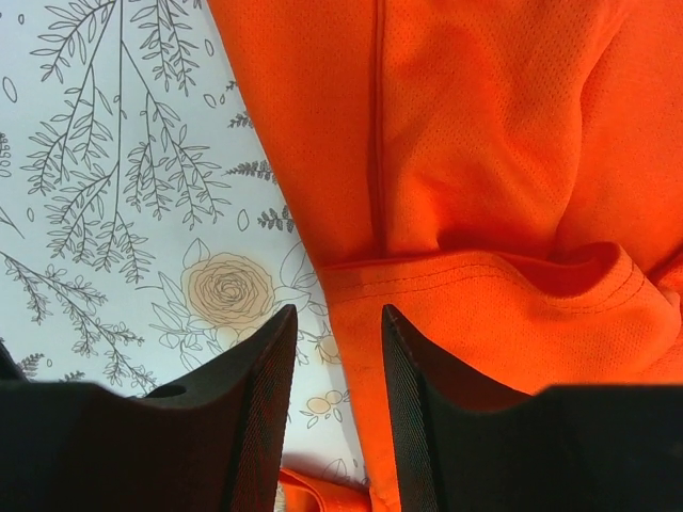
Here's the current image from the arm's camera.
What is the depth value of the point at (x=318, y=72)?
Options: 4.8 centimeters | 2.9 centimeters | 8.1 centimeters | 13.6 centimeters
13.6 centimeters
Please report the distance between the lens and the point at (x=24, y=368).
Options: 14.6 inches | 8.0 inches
8.0 inches
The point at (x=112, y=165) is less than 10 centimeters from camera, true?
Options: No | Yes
No
